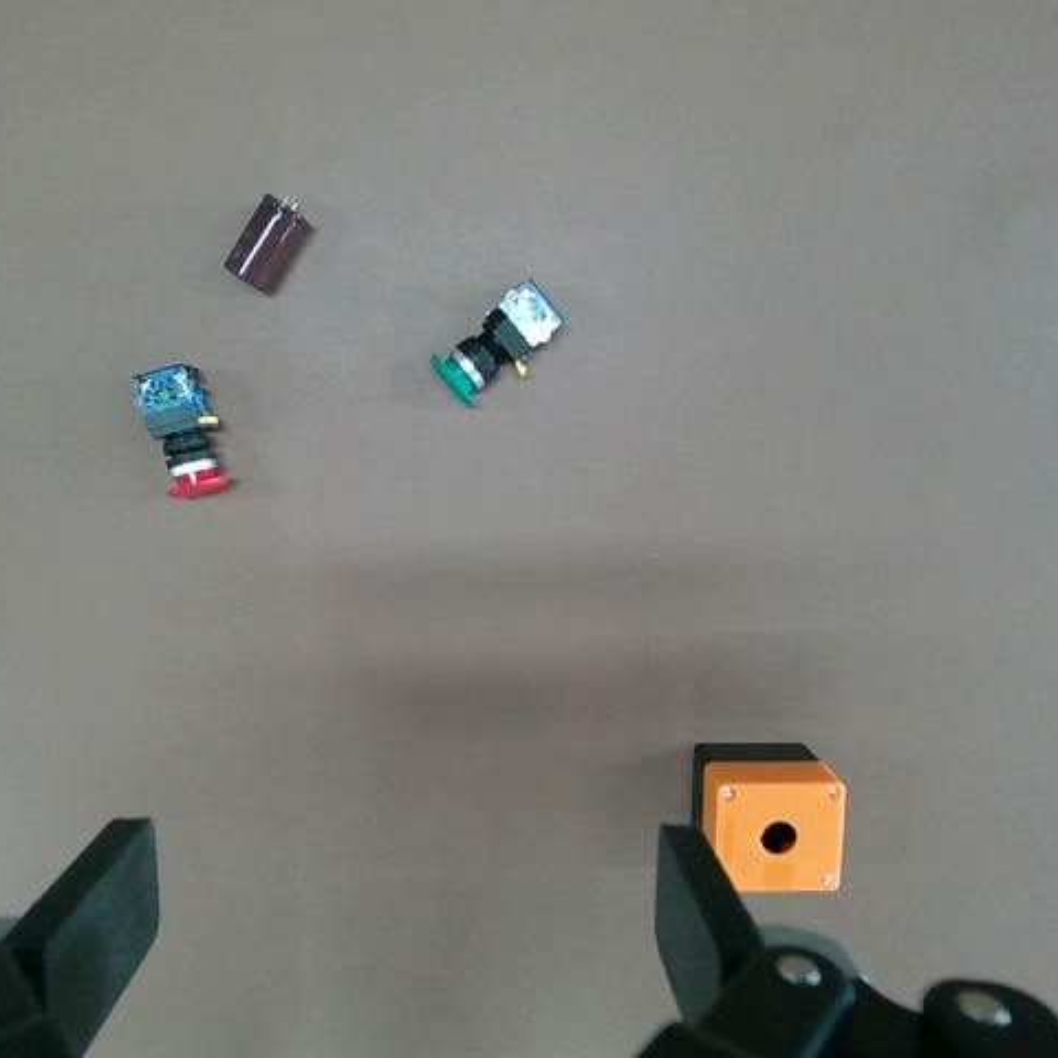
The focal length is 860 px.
Q1. How long does the dark maroon cylinder measure from end to end (cm)?
A1. 5.4

Q2. check: width of the dark maroon cylinder < 2 centimetres?
A2. No

Q3. please estimate depth for the dark maroon cylinder
Use cm.
A3. 50.8

